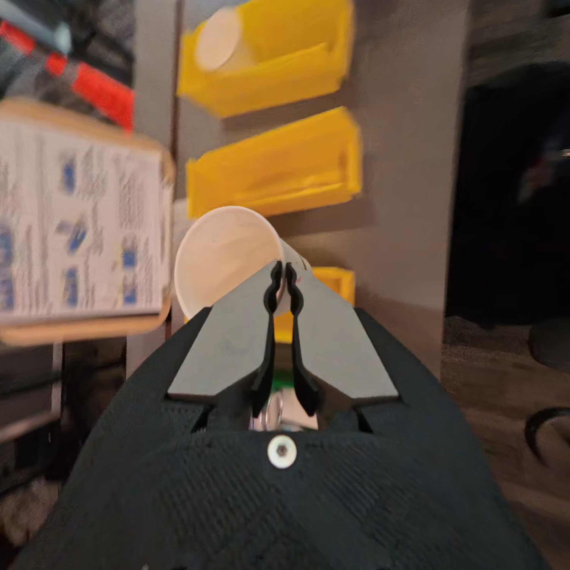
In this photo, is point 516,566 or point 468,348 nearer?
point 516,566

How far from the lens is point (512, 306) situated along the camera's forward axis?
46.5 cm

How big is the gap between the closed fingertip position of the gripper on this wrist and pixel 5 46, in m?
5.009

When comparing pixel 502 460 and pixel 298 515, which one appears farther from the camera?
pixel 502 460

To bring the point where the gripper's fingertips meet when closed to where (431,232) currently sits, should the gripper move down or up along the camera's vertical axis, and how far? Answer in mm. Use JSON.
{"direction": "up", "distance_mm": 67}

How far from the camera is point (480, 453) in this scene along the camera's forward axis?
0.054 metres

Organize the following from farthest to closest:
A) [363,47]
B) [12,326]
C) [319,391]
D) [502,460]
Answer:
1. [502,460]
2. [363,47]
3. [12,326]
4. [319,391]

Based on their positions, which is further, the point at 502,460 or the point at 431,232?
the point at 502,460

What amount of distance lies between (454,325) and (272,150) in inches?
40.10

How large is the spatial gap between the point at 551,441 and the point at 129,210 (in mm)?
1465

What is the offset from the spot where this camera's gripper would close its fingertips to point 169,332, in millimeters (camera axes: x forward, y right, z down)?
(461, -295, 136)

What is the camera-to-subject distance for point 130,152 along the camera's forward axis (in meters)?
0.420

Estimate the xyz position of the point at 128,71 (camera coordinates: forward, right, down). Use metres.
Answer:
(1.849, -1.209, -1.650)

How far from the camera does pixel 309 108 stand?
1.465 ft

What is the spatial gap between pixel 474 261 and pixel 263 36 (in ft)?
1.883

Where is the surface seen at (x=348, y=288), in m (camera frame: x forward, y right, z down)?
(0.376, 0.101, 0.005)

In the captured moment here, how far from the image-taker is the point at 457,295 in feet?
1.664

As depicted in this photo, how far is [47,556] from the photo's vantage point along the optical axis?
4.0 cm

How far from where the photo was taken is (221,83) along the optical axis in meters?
0.418

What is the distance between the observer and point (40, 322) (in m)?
0.362

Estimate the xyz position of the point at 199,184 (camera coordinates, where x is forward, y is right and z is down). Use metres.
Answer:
(0.459, -0.163, -0.192)

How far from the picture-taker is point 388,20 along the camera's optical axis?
38.8 centimetres

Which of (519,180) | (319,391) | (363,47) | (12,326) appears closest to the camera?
(319,391)

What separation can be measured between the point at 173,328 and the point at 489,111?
2.686 ft

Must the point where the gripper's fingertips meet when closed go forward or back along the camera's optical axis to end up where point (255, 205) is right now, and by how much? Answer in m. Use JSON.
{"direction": "forward", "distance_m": 0.249}

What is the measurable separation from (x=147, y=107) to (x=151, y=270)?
0.505 m

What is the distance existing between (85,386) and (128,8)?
121.27 inches
